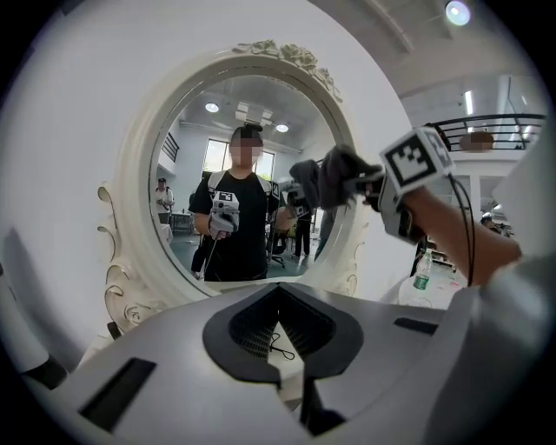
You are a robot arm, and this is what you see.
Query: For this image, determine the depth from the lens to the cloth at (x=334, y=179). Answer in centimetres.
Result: 25 cm.
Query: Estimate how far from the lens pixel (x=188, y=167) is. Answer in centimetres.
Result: 445 cm.
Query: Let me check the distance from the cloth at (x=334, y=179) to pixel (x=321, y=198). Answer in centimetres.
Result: 5 cm.
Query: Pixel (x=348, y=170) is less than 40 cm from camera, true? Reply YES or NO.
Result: YES.
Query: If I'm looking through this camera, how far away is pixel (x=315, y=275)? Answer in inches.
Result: 13 in.
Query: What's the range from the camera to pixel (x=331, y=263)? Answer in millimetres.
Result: 333 mm.
